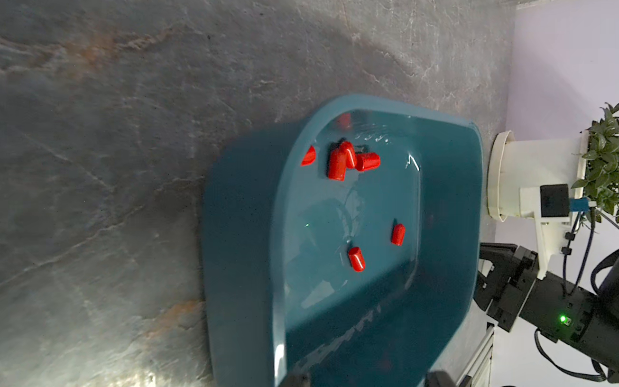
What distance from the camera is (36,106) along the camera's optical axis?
0.11m

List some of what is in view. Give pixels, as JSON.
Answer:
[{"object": "storage box", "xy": [241, 232]}]

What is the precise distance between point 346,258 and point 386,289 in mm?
67

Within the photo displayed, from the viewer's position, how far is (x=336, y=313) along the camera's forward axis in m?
0.22

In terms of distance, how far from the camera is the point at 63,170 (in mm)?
119

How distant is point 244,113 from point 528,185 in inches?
20.27

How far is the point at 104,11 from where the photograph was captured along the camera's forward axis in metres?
0.12

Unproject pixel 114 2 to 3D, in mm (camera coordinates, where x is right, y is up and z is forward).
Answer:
(-66, 62, 126)

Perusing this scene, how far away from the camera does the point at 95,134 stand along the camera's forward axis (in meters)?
0.12

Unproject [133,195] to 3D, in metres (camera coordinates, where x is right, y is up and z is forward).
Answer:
(-0.065, -0.001, 0.133)

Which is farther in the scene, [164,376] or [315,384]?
[315,384]

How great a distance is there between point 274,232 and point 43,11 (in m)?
0.10

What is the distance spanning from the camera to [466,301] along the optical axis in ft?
0.84

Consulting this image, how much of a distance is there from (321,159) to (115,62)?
0.352 ft

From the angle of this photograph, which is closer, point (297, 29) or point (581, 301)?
point (297, 29)

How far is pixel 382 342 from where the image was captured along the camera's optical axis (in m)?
0.23

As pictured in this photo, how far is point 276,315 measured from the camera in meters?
0.10

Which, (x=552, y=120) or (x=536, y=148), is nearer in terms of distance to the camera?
(x=536, y=148)
